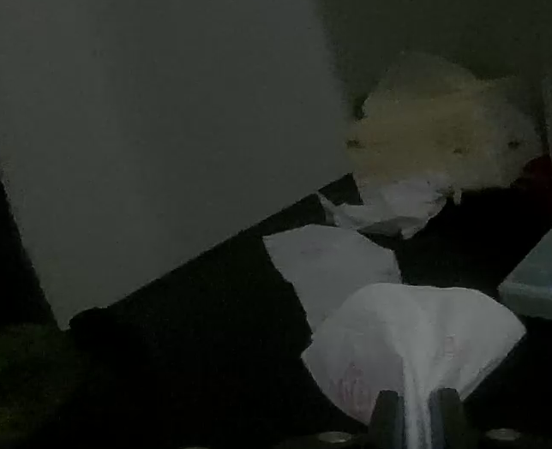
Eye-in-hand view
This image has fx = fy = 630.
pixel of the white tissue: (415, 338)
estimated depth of the point at (523, 73) (mm): 567
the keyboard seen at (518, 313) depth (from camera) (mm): not visible
